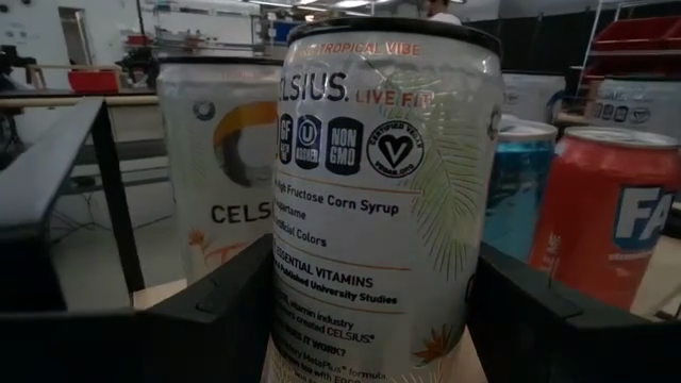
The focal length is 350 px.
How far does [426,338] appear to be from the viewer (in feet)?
0.253

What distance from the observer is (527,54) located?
12.162 ft

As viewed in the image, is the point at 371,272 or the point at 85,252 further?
the point at 85,252

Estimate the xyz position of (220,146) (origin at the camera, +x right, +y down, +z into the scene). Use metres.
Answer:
(-0.041, -0.016, 0.116)

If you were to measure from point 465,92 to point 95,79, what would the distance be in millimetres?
2371

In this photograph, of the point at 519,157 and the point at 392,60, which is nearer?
the point at 392,60

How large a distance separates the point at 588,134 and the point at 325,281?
18.3 centimetres

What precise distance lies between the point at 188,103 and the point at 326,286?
7.7 centimetres

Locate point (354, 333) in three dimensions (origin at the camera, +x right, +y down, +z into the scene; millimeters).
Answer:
(3, 30, 75)

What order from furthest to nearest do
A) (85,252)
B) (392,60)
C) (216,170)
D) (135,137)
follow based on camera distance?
(135,137)
(85,252)
(216,170)
(392,60)

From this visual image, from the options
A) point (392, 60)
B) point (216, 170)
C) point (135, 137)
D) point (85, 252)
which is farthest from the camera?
point (135, 137)

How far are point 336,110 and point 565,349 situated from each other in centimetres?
6.0

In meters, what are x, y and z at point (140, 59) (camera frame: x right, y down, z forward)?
(-1.276, -0.858, 2.157)

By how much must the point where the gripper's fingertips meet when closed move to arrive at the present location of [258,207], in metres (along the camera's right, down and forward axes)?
(-0.041, -0.014, 0.016)

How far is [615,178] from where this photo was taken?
17.1 centimetres

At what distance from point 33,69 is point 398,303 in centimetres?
266.2

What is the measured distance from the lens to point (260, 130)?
0.118m

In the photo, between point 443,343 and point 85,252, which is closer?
point 443,343

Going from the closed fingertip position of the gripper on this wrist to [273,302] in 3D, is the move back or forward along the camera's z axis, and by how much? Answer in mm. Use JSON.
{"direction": "back", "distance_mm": 23}

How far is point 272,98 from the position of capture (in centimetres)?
11.6

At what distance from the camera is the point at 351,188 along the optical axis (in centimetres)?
6.9

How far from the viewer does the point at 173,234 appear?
211.0cm

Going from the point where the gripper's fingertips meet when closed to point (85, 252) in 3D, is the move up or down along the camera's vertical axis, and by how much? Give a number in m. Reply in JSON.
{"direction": "down", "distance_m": 0.294}

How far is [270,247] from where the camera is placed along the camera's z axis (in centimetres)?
9.3

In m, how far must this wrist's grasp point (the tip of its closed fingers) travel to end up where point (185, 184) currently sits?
0.070

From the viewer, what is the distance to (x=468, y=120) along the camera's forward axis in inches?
2.74

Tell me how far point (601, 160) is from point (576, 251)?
51 mm
